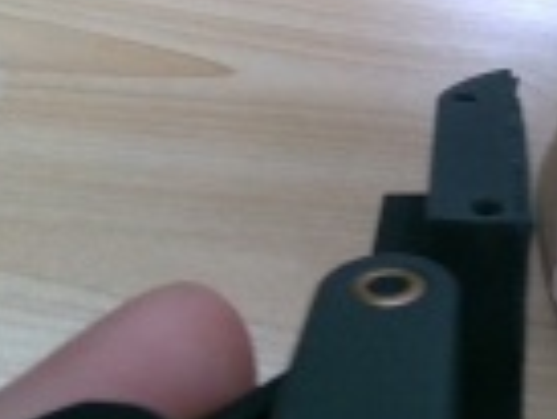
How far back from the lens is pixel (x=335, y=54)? Approx. 8.9 in
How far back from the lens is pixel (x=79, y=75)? Approx. 8.6 in
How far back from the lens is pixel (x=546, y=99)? Approx. 8.8 in
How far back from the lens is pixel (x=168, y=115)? Approx. 8.4 in
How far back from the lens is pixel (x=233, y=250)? Approx. 7.7 in
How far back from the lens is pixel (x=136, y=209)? Approx. 7.8 in
